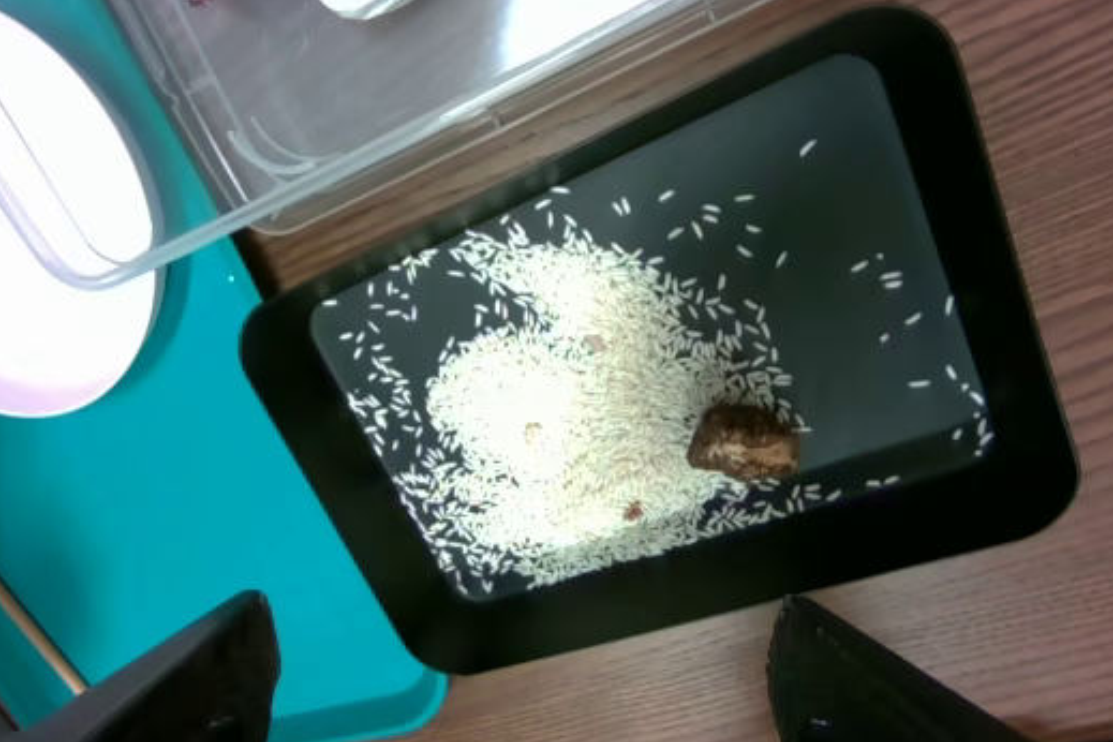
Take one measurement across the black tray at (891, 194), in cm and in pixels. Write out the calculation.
Actual span ~ 27.6 cm
Edge pixels: (355, 556), (1008, 240)
Span in the image = sqrt((1008 - 355)**2 + (556 - 240)**2) = 725 px
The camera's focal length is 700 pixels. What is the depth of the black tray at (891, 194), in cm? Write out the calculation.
Distance from the camera = focal length * actual span / span in the image = 700 * 27.6 / 725 = 26.6 cm
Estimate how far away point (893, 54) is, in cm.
22.6
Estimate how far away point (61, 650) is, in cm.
42.8
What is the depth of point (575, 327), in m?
0.288
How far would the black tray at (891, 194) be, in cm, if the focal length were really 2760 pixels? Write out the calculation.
Distance from the camera = focal length * actual span / span in the image = 2760 * 27.6 / 725 = 105.1 cm
